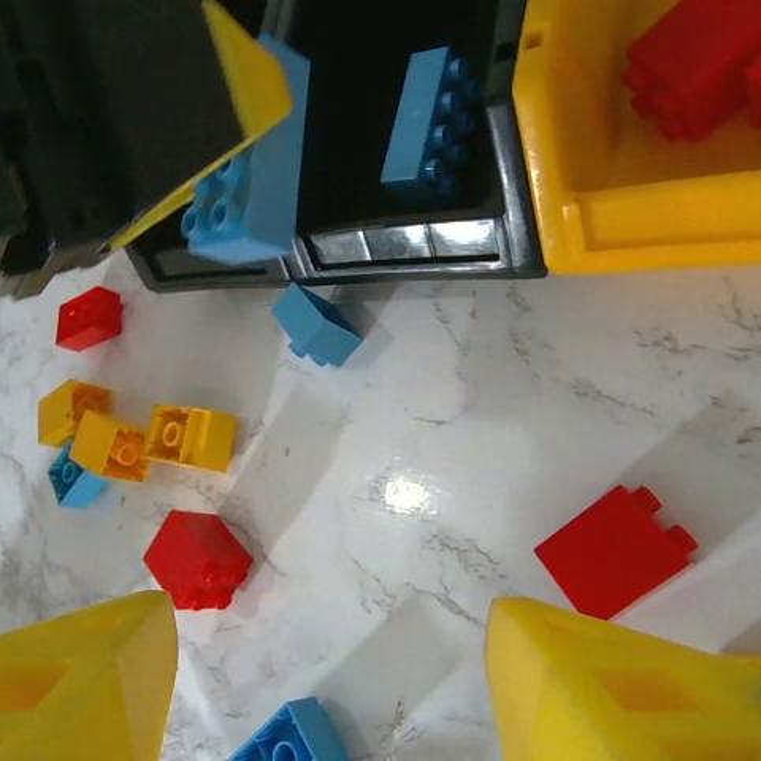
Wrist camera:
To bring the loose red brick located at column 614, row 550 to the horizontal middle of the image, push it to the left.
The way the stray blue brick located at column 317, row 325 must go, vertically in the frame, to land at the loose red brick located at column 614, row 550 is down.
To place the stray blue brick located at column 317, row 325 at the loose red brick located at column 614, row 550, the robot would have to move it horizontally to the right in the image.
